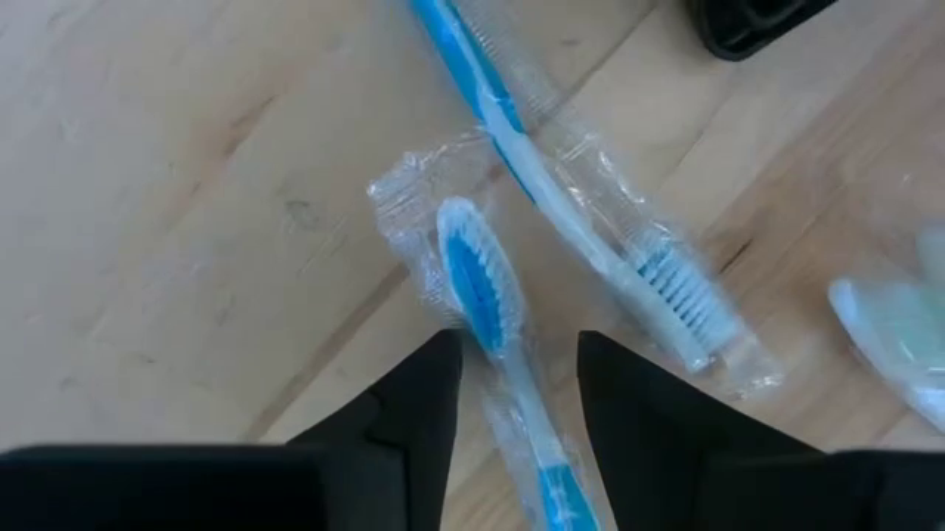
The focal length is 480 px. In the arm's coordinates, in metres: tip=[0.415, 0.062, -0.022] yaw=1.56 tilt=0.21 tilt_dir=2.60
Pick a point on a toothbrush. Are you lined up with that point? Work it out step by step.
Toothbrush: at (477, 266)
Spot straight below the gripper: (518, 348)
Gap right in the image ≈ -0.010 m
Gap up in the image ≈ 0.020 m
Image right, in the arm's axes = (cos(yaw), sin(yaw)) = (cos(1.56), sin(1.56)) = (0.011, 1.000)
Image up, in the arm's axes = (-sin(yaw), cos(yaw)) = (-1.000, 0.011)
Move = gap right × image right + gap up × image up = -0.010 × (0.011, 1.000) + 0.020 × (-1.000, 0.011) = (-0.020, -0.010) m
Target = tip + move = (0.415, 0.062) + (-0.020, -0.010) = (0.395, 0.052) m
Length of the move = √((-0.020)² + (-0.010)²) = 0.022 m
Lined up (within 0.02 m)? 0.022 ≥ 0.02, so no
